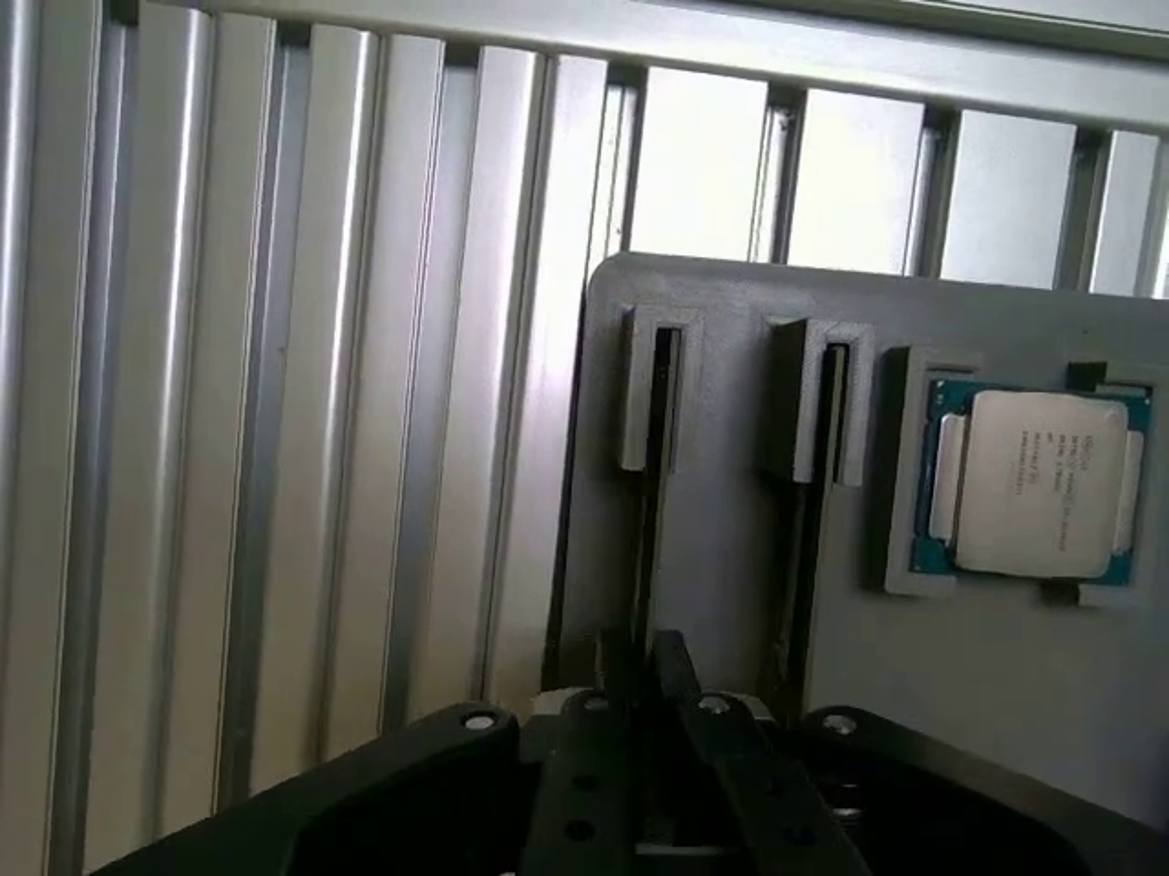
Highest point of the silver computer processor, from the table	22 mm
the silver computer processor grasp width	38 mm
